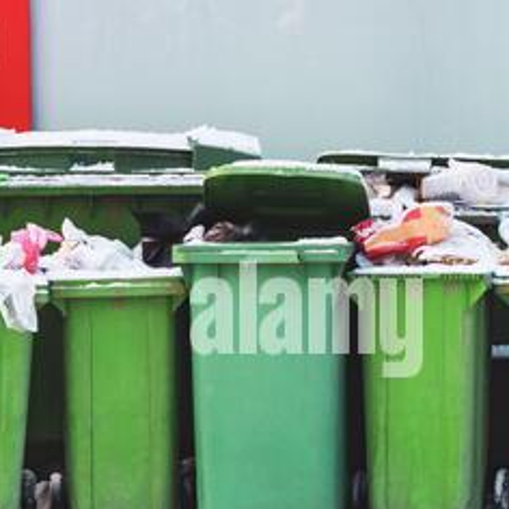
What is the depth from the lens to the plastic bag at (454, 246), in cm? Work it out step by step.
Opposite edges: (414, 254), (499, 260)
True span across the view ≈ 27.2 cm
Span in pixels = √((499 - 414)² + (260 - 254)²) = 85 px
Focal length ≈ 3840 px
Depth = focal length × true span / span in pixels = 3840 × 27.2 / 85 = 1228.8 cm
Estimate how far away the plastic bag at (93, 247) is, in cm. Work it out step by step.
Opposite edges: (42, 265), (146, 265)
True span across the view ≈ 33.1 cm
Span in pixels = 146 - 42 = 104 px
Depth = focal length × true span / span in pixels = 3840 × 33.1 / 104 = 1222.2 cm
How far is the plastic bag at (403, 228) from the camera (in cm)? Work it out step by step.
Opposite edges: (359, 248), (453, 216)
True span across the view ≈ 31.3 cm
Span in pixels = √((453 - 359)² + (248 - 216)²) = 99 px
Depth = focal length × true span / span in pixels = 3840 × 31.3 / 99 = 1214.1 cm
